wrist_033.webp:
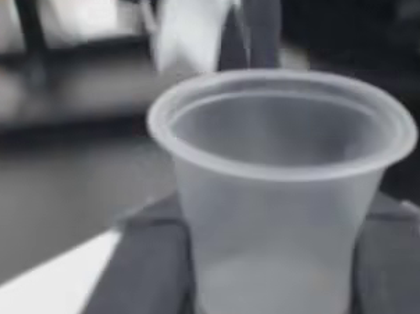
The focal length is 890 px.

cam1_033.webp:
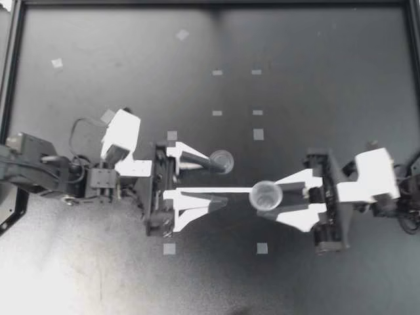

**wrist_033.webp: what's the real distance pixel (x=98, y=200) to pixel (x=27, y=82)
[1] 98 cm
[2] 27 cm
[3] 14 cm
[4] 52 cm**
2

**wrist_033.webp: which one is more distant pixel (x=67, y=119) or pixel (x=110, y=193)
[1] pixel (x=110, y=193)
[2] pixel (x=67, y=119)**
2

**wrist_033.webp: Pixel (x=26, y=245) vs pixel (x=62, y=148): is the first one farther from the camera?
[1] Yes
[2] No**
2

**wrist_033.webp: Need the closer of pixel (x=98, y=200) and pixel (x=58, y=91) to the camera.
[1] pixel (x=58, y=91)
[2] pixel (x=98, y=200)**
2

